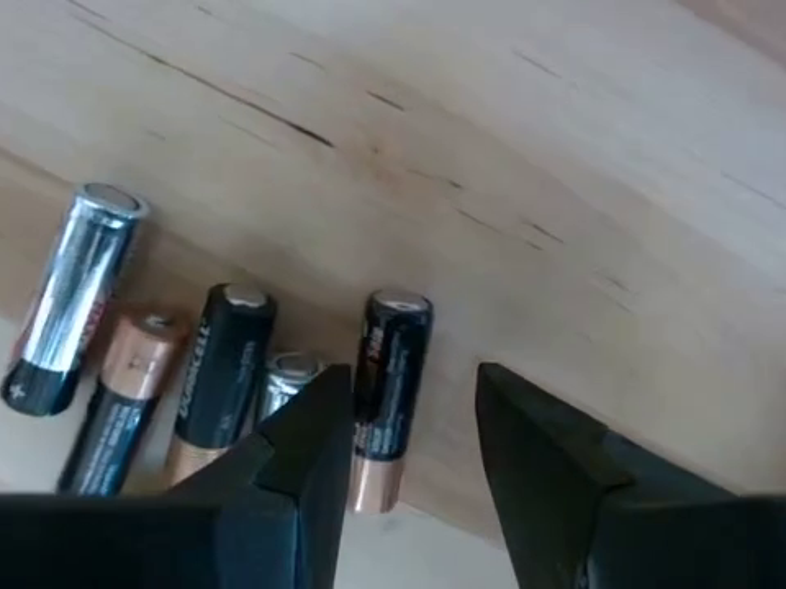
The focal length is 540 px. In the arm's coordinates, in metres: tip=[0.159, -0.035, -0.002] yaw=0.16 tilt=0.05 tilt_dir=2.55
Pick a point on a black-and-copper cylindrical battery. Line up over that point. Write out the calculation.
Black-and-copper cylindrical battery: at (398, 311)
Going straight down, the gripper lands at: (411, 391)
Gap right in the picture ~ -0.003 m
Gap up in the picture ~ 0.018 m
Picture right, in the arm's axes = (cos(yaw), sin(yaw)) = (cos(0.16), sin(0.16)) = (0.987, 0.159)
Picture up, in the arm's axes = (-sin(yaw), cos(yaw)) = (-0.159, 0.987)
Move = gap right * picture right + gap up * picture up = -0.003 * (0.987, 0.159) + 0.018 * (-0.159, 0.987) = (-0.006, 0.017) m
New position = tip + move = (0.159, -0.035) + (-0.006, 0.017) = (0.153, -0.018) m
Length of the move = sqrt((-0.006)**2 + 0.017**2) = 0.018 m
Lined up to begin with (within 0.02 m)? 0.018 < 0.02, so yes
